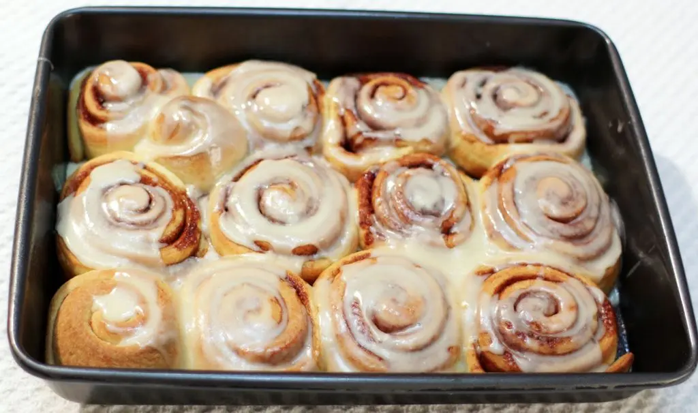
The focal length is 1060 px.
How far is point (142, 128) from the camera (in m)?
0.59
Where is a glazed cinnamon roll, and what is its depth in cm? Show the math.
Pixel: (543, 324)
Edges: (476, 311), (631, 353)
Span in pixels = sqrt((631 - 476)**2 + (353 - 311)**2) = 161 px
Actual span ~ 8.3 cm
Distance = focal length * actual span / span in pixels = 1060 * 8.3 / 161 = 54.6 cm
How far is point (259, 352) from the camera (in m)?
0.52
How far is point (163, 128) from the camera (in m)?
0.58
